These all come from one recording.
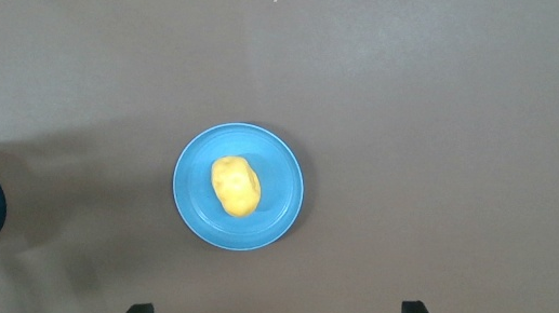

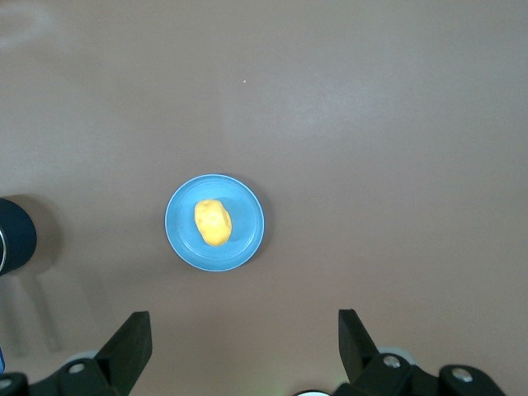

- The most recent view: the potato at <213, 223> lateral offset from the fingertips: 82 mm to the left
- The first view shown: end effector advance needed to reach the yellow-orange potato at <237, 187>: 423 mm
